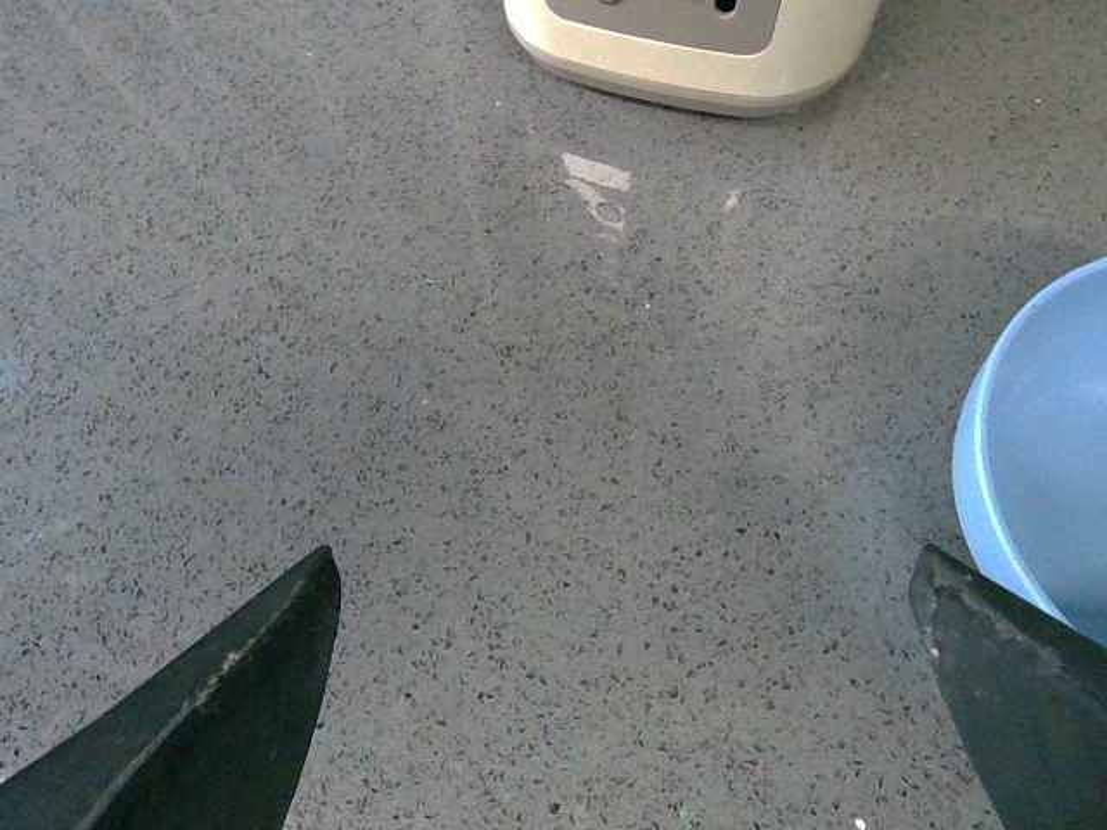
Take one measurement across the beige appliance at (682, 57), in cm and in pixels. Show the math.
Real size ≈ 12.5 cm
Endpoints: (535, 57), (857, 57)
Size in pixels = 857 - 535 = 322 px
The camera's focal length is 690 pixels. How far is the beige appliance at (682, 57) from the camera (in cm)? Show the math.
Distance = focal length * real size / size in pixels = 690 * 12.5 / 322 = 26.8 cm
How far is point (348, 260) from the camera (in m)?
0.282
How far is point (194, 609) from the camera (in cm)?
23.4
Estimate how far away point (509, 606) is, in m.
0.227
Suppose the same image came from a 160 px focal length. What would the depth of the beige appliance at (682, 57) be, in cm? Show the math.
Distance = focal length * real size / size in pixels = 160 * 12.5 / 322 = 6.2 cm
